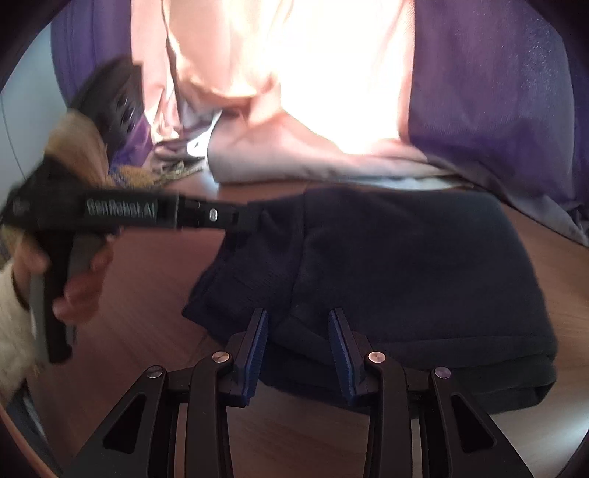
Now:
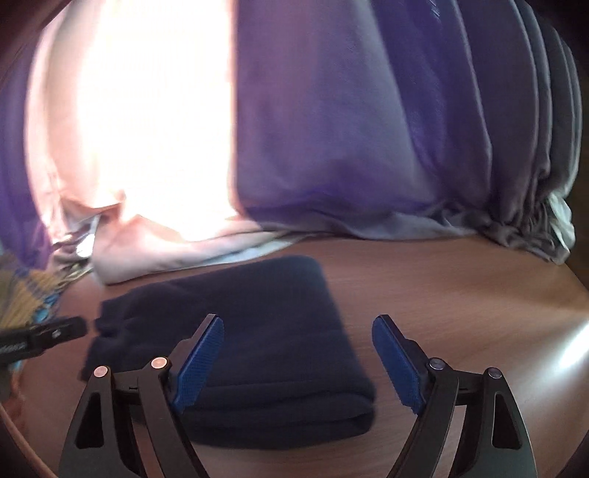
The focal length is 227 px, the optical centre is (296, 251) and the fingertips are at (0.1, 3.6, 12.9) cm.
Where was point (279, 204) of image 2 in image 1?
[448, 142]
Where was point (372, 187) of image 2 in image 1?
[538, 160]
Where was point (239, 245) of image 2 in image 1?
[402, 171]
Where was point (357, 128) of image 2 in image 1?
[545, 96]
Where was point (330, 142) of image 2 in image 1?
[522, 98]
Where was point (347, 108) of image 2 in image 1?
[539, 72]
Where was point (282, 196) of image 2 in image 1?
[457, 134]
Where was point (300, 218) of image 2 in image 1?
[464, 165]
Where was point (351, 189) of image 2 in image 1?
[520, 154]
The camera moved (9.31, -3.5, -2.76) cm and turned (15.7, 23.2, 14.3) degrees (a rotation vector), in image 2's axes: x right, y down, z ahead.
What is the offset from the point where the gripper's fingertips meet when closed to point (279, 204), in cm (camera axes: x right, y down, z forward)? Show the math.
In image 1: (448, 142)
Lens distortion: too large to triangulate
Estimated depth ≈ 35.3 cm
Right of the camera ≈ -2.8 cm
Down from the camera ≈ -7.4 cm
From the fingertips = (right, down, depth) - fingertips = (-2.8, -7.4, 35.3) - (0.1, 3.6, 12.9) = (-2.9, -11.0, 22.4) cm
Would closing now pinch that exact spot? no
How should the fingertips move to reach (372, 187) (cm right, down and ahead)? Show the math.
In image 1: (538, 160)
Lens distortion: too large to triangulate
Estimated depth ≈ 32.7 cm
Right of the camera ≈ 11.7 cm
Down from the camera ≈ -10.0 cm
From the fingertips = (right, down, depth) - fingertips = (11.7, -10.0, 32.7) - (0.1, 3.6, 12.9) = (11.6, -13.6, 19.8) cm
Would closing now pinch that exact spot? no
